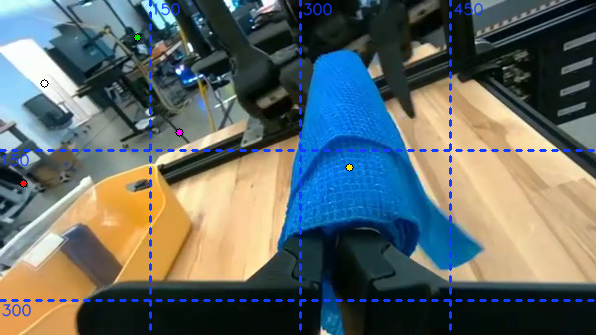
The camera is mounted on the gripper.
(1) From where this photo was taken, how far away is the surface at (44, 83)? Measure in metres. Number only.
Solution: 4.06
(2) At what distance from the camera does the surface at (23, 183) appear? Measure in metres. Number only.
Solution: 2.86
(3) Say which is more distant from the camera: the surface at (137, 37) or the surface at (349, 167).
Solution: surface at (137, 37)
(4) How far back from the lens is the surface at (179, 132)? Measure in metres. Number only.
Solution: 3.43
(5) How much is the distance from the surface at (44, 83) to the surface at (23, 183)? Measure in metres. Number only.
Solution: 1.96
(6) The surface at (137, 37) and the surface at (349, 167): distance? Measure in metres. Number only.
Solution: 4.51
